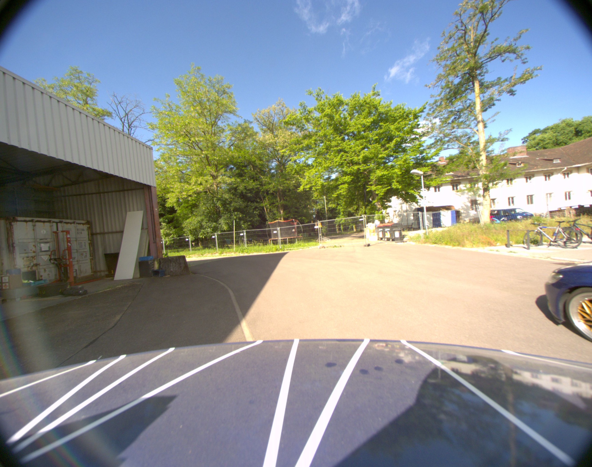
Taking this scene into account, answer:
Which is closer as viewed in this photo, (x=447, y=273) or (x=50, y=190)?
(x=447, y=273)

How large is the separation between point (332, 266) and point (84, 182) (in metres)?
11.5

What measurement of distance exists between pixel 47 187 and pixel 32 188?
0.83 metres

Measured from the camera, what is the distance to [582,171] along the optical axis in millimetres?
31621

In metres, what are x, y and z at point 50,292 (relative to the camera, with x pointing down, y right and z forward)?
(1.67, -7.28, 6.13)

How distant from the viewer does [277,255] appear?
1501cm

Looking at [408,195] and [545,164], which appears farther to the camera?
[545,164]

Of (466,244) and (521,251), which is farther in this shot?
(466,244)

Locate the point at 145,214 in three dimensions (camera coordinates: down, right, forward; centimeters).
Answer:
(-92, -657, 901)

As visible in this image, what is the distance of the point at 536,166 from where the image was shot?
32.3 meters

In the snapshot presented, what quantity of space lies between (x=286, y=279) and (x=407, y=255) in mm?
5479

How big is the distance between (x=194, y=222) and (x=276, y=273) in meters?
16.9

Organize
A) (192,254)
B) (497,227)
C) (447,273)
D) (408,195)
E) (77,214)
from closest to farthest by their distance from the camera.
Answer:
1. (447,273)
2. (77,214)
3. (497,227)
4. (408,195)
5. (192,254)

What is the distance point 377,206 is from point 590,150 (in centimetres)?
3930

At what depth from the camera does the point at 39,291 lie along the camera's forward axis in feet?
20.6

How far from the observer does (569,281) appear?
243cm

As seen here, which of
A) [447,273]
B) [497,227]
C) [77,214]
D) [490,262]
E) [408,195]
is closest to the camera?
[447,273]

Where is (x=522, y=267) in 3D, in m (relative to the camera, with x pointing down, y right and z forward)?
(0.85, 6.14, 5.65)

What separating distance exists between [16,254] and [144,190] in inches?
168

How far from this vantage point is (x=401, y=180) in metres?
19.3

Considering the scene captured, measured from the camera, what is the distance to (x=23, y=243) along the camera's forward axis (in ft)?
23.0

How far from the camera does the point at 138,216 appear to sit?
917cm

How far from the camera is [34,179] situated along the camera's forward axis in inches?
365
